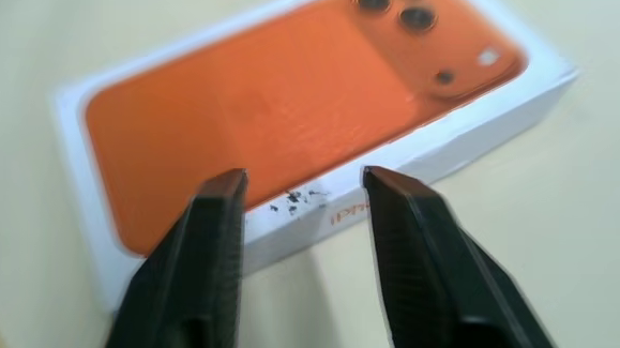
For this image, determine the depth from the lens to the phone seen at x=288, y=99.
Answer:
14.3 cm
